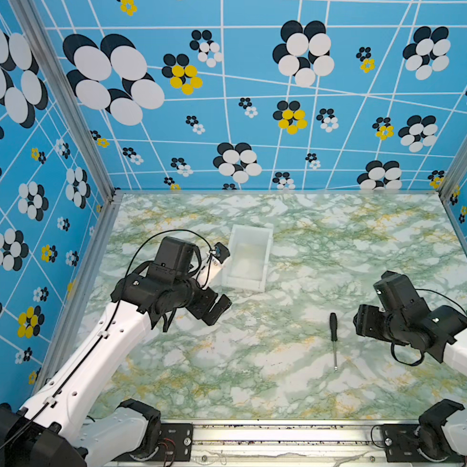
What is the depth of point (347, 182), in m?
1.249
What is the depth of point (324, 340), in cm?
89.7
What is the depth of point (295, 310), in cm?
95.0
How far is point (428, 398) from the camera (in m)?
0.810
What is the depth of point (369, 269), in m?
1.032
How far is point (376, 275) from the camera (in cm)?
101.9
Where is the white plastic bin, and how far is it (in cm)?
(250, 245), 107.8 cm
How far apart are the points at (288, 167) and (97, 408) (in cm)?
86.9
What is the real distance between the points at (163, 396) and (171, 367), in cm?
6.6
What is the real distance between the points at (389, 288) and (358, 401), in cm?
32.9
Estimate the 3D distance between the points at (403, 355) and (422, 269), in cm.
28.0
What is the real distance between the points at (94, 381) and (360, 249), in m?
0.829
